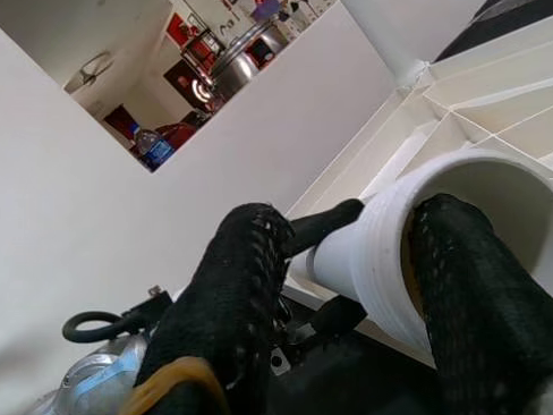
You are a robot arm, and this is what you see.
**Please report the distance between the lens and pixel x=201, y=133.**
About 1.054 metres

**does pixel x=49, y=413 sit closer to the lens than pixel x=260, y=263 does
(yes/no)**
No

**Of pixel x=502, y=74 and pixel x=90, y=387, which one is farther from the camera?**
Pixel x=502, y=74

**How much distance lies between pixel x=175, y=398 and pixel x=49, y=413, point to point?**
About 0.239 metres

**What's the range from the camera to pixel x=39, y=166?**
About 0.955 metres

